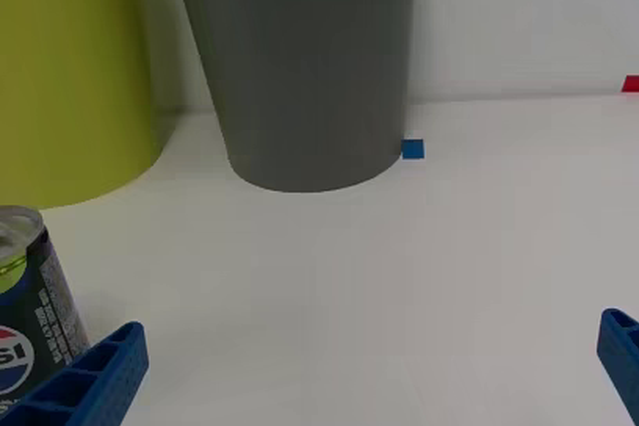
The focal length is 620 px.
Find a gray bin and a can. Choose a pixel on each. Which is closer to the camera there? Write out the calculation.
Gray bin: pixel (306, 32), depth: about 42.4 cm
Can: pixel (27, 303), depth: about 27.4 cm
Compare the depths: 27.4 < 42.4
Closer: can
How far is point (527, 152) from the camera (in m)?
0.538
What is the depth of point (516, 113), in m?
0.617
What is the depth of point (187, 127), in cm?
62.6
